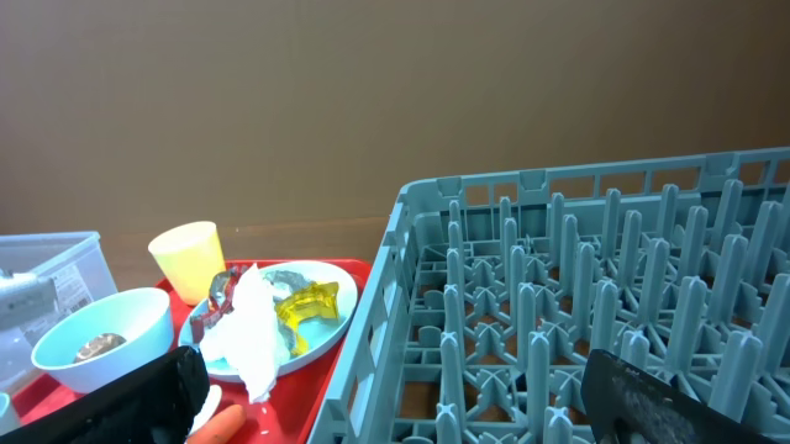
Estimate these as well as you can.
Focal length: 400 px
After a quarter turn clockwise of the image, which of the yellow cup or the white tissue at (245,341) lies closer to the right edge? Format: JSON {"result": "the yellow cup"}
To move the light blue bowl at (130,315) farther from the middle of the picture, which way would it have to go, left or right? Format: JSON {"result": "left"}
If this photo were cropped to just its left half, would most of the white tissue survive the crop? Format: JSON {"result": "yes"}
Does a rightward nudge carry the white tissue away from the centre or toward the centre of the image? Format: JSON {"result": "toward the centre"}
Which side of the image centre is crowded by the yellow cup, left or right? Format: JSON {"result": "left"}
